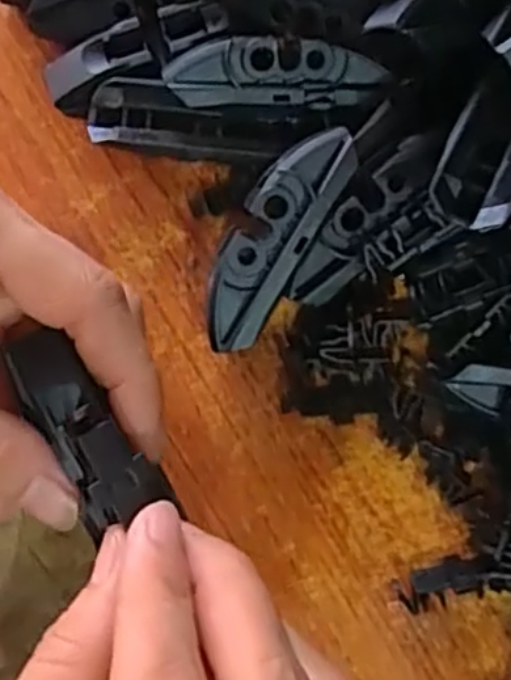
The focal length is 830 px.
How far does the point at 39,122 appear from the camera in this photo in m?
0.266

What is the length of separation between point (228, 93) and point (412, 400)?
0.341ft

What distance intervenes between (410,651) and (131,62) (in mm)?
193

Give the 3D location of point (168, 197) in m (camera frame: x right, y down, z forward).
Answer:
(-0.028, -0.046, 0.262)

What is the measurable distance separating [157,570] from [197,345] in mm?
97

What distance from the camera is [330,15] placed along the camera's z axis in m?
0.237

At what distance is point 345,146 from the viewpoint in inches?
9.02

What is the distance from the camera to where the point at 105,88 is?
24.8 centimetres

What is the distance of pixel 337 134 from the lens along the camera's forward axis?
230 mm

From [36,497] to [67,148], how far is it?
122 mm

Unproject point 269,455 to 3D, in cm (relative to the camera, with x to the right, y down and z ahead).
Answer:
(0.4, 3.4, 25.4)

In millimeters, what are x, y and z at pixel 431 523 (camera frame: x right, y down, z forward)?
(52, 54, 251)

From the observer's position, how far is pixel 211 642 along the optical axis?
0.167 meters

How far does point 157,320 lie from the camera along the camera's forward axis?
0.258m

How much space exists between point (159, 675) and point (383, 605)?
0.110 metres

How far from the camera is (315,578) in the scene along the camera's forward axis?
9.82 inches

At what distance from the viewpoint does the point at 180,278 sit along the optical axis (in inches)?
10.21

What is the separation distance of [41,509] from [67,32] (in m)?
0.151
